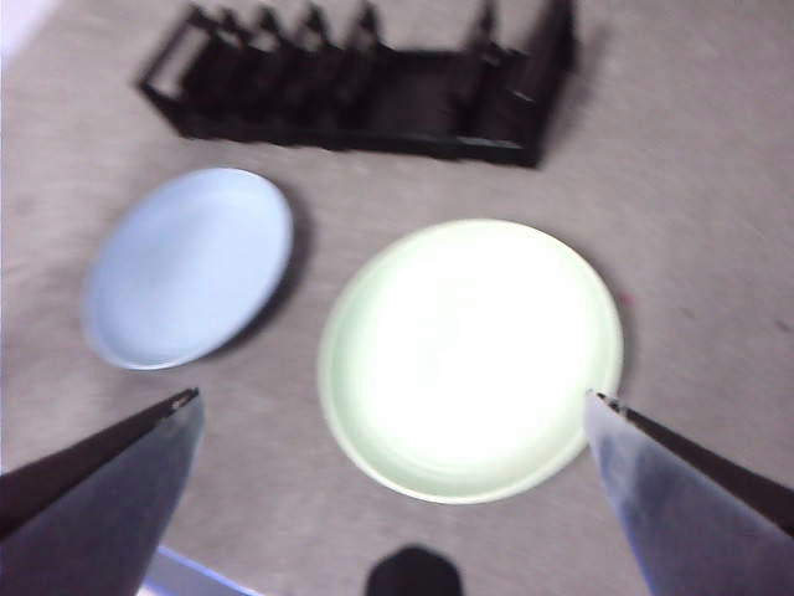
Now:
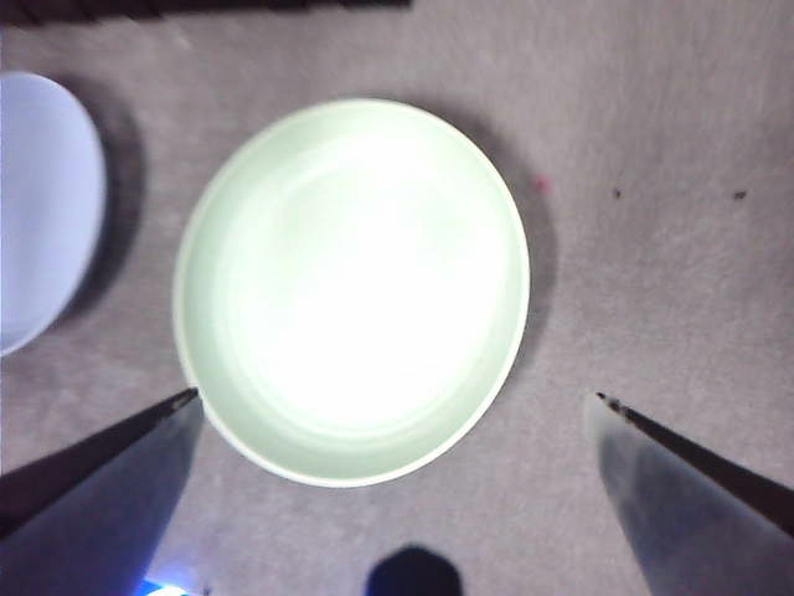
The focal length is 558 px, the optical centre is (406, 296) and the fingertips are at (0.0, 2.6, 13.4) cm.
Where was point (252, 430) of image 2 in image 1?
[364, 449]
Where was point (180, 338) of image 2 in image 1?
[323, 371]
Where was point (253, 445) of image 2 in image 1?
[364, 458]
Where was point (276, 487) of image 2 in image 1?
[376, 499]
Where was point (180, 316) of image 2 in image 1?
[326, 355]
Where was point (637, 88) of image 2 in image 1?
[708, 244]
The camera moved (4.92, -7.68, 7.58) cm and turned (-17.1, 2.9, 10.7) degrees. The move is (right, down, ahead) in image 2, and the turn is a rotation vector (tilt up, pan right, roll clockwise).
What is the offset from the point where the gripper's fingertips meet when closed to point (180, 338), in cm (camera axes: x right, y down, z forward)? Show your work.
Match in image 1: (323, 371)
Lens distortion: small
With the camera's turn undone = (323, 371) rotated by (17.1, -2.9, -10.7) degrees = (294, 221)
Parallax in y = 221 - 338 = -117 px
Pixels from centre = 221 - 296 = -75 px
Depth = (focal length × move down - pixels from centre × move ahead) / parallax = (558 × (-7.68) - (-75) × 7.58) / (-117) = (-4285.44 - (-568.5)) / (-117) = -3716.94 / (-117) = 31.8 cm
Right of the camera = (x - centre x) × depth / focal length = (180 - 406) × 31.8 / 558 = -12.9 cm
Down from the camera = (y - centre y) × depth / focal length = (338 - 296) × 31.8 / 558 = 2.4 cm
Offset = (right, down, depth) - fingertips = (-12.9, 2.4, 31.8) - (0.0, 2.6, 13.4) = (-12.9, -0.2, 18.4) cm
Would the fingertips close on that exact spot? no
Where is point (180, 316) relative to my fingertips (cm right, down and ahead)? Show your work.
Match in image 1: (326, 355)
Lens distortion: small
With the camera's turn undone = (326, 355) rotated by (17.1, -2.9, -10.7) degrees = (293, 205)
Parallax in x = 293 - 180 = 113 px
Pixels from centre = 293 - 406 = -113 px
Depth = (focal length × move right - pixels from centre × move ahead) / parallax = (558 × 4.92 - (-113) × 7.58) / 113 = (2745.36 - (-856.54)) / 113 = 3601.9 / 113 = 31.9 cm
Right of the camera = (x - centre x) × depth / focal length = (180 - 406) × 31.9 / 558 = -12.9 cm
Down from the camera = (y - centre y) × depth / focal length = (316 - 296) × 31.9 / 558 = 1.1 cm
Offset = (right, down, depth) - fingertips = (-12.9, 1.1, 31.9) - (0.0, 2.6, 13.4) = (-12.9, -1.5, 18.5) cm
Would the fingertips close on that exact spot? no
